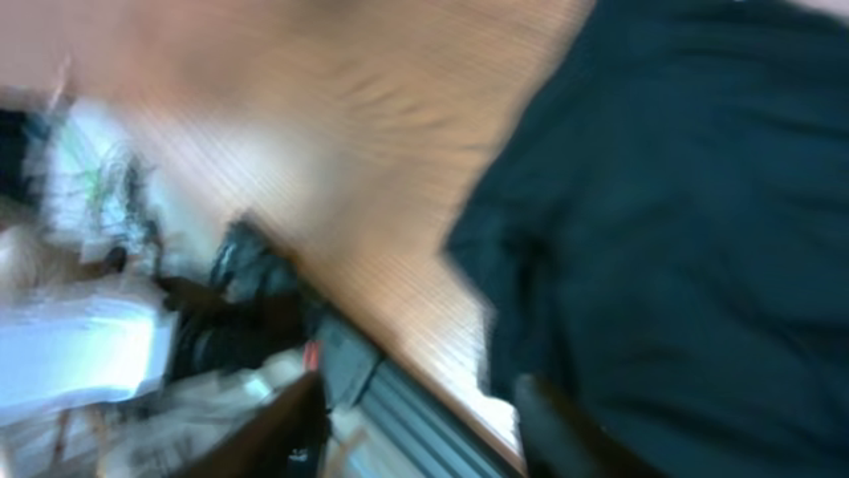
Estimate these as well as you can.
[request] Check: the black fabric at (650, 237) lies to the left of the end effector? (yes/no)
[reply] no
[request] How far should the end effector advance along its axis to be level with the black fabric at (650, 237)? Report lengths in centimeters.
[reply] 17.6 centimeters
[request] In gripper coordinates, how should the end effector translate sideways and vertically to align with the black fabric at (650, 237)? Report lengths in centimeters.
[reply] 14.5 centimeters to the right; 4.1 centimeters down
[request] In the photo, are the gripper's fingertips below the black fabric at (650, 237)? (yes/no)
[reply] yes
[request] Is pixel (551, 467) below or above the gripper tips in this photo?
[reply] below
